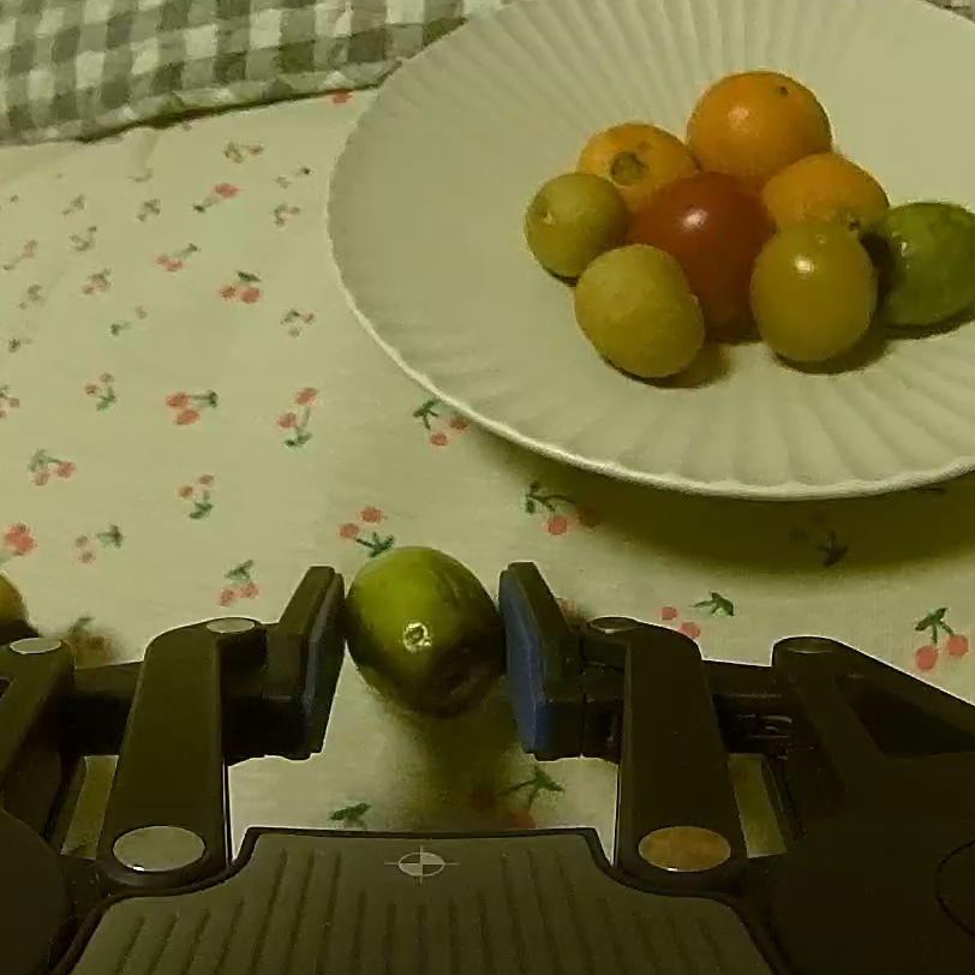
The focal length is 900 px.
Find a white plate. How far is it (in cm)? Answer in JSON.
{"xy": [946, 107], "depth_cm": 22.1}
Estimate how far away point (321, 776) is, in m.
0.16
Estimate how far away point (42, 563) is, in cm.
21.9
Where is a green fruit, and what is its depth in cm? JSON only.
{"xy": [419, 622], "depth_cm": 12.4}
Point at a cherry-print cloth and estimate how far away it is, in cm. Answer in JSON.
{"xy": [85, 368], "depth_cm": 27.1}
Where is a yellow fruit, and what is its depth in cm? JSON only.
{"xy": [813, 189], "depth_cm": 19.4}
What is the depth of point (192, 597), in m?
0.20
